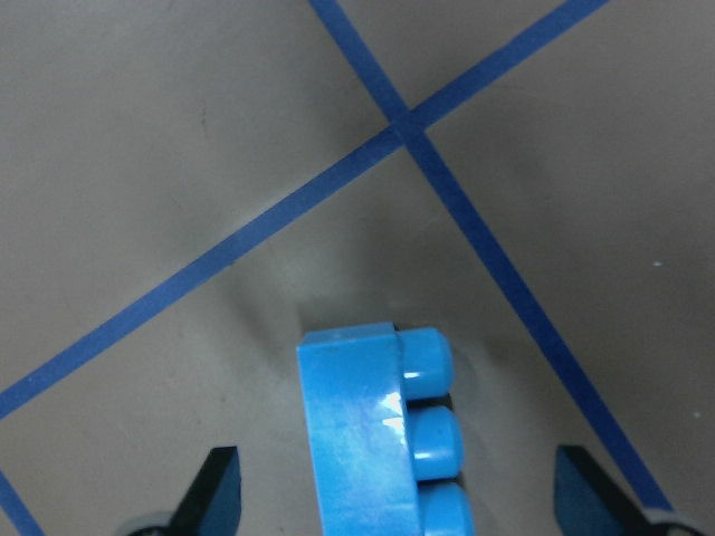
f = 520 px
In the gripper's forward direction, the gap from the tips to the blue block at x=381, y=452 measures 31 mm.
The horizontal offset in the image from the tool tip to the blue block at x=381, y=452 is 5 mm to the left.
